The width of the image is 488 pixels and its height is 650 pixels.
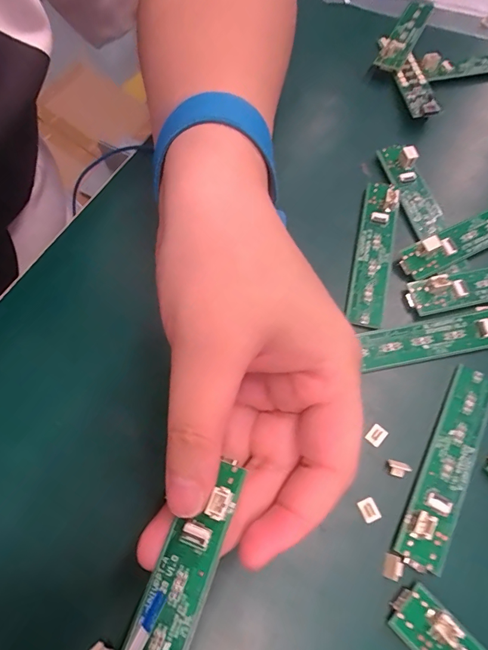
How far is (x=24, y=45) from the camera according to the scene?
0.576 ft

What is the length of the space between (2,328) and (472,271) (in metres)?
0.226

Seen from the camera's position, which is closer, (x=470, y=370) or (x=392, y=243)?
(x=470, y=370)

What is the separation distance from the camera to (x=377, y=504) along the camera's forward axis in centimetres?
15.6

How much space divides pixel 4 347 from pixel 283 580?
0.513 ft

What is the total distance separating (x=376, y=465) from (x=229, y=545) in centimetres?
6.9

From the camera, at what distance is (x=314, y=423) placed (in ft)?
0.409

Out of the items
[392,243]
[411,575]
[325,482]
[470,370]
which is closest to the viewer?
[325,482]

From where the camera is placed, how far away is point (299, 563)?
0.150 meters

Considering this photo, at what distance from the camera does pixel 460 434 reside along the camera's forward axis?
0.164m

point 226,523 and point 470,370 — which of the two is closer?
point 226,523

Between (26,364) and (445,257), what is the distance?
0.207 m

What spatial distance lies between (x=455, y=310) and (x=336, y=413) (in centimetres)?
9.9

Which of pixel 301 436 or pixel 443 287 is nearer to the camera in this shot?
pixel 301 436

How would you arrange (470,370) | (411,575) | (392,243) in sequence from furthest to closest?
(392,243) → (470,370) → (411,575)

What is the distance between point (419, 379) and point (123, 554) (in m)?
0.141

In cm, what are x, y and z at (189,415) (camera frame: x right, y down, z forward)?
(-1.6, 2.6, 11.7)

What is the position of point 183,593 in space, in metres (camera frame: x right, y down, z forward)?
(-0.018, 0.079, 0.119)

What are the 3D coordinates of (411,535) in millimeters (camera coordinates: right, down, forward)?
(62, 78, 148)

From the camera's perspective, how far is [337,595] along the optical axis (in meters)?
0.147

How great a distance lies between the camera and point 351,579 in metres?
0.148

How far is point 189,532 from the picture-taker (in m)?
0.124

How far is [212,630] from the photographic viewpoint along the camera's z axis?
141mm
